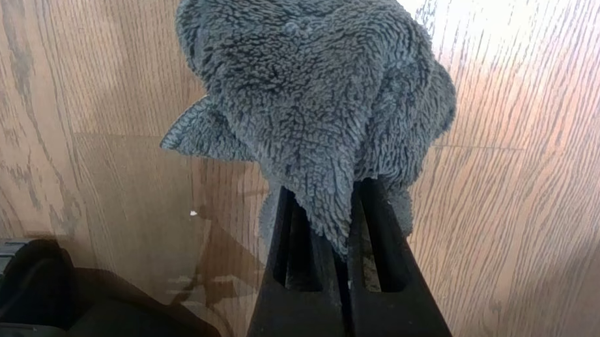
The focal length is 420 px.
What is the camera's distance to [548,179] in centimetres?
48.8

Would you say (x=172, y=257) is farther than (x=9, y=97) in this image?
Yes

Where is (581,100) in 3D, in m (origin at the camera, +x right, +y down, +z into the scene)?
(0.301, -0.073, 0.451)

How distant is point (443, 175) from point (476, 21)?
0.168 meters

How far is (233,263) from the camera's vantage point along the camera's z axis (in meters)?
0.532

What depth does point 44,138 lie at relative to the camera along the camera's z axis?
464 millimetres

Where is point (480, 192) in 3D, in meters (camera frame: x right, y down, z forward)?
(0.211, 0.028, 0.495)

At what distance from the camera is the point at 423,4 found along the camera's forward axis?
0.414 metres

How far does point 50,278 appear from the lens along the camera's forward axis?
48.4 cm

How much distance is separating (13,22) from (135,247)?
0.917 ft

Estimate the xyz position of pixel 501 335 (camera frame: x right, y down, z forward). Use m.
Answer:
(0.277, 0.230, 0.576)

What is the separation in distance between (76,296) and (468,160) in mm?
517

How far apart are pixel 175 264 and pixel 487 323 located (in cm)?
42.6

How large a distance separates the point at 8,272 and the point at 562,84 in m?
0.611

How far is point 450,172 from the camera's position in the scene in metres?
0.485

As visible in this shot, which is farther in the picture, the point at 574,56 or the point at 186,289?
the point at 186,289

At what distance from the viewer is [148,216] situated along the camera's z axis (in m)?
0.503

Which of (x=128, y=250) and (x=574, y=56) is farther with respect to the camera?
(x=128, y=250)

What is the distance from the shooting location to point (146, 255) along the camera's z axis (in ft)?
1.723

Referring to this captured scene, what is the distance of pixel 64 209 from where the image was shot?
499 mm

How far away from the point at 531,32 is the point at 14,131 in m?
0.560
